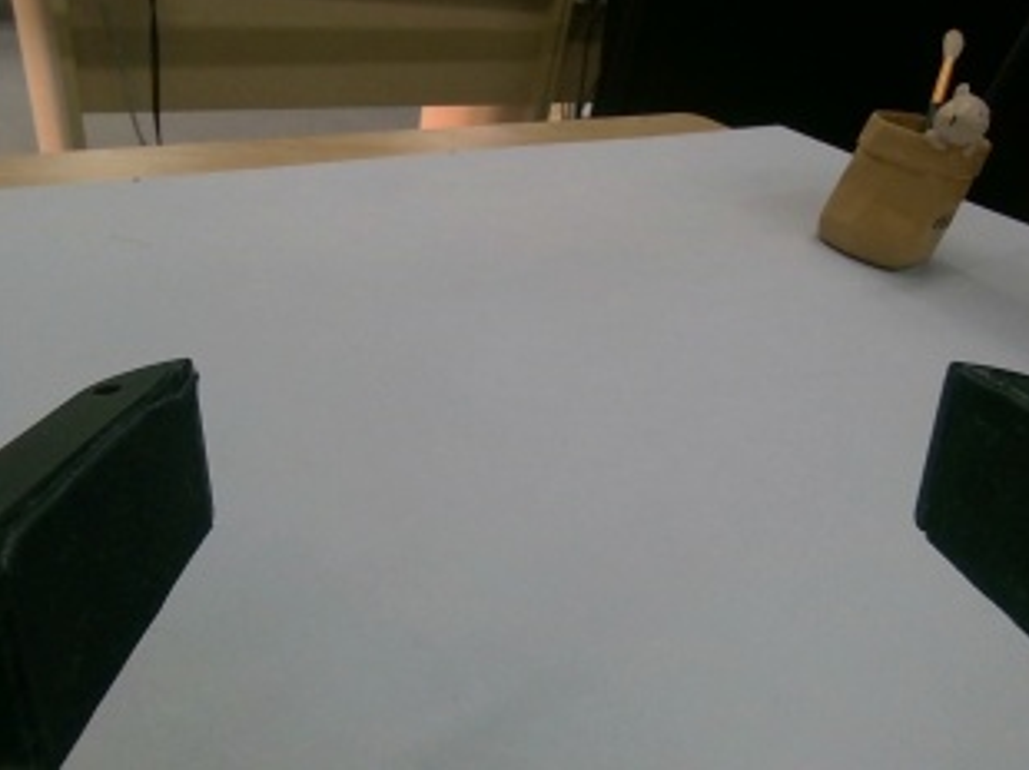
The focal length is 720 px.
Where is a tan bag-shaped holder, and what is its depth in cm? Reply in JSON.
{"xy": [904, 180], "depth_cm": 41.4}
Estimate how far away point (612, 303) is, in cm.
34.3
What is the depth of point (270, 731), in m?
0.153
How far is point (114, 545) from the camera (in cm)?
7.1
